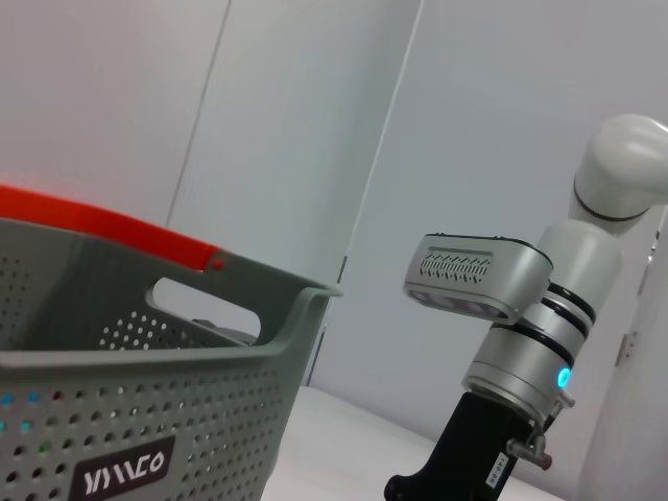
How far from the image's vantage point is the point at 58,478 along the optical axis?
0.249 m

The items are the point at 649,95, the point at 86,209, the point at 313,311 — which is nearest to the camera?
the point at 313,311

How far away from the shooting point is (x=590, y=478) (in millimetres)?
817

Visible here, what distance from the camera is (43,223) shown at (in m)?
0.500

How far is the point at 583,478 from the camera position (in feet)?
2.692

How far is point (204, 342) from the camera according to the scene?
497mm

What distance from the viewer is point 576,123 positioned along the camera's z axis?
86.4 centimetres

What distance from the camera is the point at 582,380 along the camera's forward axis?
2.726 feet

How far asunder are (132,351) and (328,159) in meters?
0.652

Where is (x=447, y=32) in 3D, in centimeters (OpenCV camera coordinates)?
(17.7, -32.9, 94.9)

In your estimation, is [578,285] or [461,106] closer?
[578,285]

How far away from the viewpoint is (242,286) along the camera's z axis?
48.6 cm

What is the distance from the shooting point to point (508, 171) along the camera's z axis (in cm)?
89.4

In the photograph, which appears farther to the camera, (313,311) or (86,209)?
(86,209)

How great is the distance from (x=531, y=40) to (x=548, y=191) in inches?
8.52

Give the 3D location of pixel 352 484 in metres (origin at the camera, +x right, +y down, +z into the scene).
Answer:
(0.024, 0.229, 0.636)

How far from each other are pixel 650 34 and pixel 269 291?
66.9 cm

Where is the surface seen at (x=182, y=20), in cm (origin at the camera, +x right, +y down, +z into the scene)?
(-13.6, -21.9, 59.9)

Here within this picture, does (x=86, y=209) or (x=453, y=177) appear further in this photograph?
(x=453, y=177)

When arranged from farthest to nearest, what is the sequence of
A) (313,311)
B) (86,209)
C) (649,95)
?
(649,95) > (86,209) > (313,311)

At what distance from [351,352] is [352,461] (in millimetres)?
274

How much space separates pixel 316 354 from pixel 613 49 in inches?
23.56

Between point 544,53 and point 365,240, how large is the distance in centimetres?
36.2
